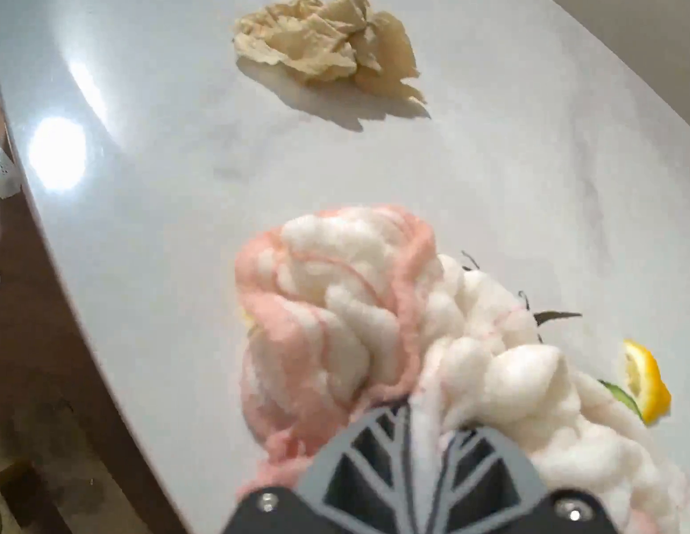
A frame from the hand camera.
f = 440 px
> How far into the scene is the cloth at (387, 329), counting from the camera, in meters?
Estimated at 0.100 meters.
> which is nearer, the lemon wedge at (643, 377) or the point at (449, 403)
The nearer one is the point at (449, 403).
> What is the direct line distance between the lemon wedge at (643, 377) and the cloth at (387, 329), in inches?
That's roughly 5.3 inches.
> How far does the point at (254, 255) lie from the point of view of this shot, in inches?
I'd say 4.4 inches.
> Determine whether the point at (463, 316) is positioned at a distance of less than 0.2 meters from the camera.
Yes
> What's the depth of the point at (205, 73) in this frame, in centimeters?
The depth is 18.3 centimeters.
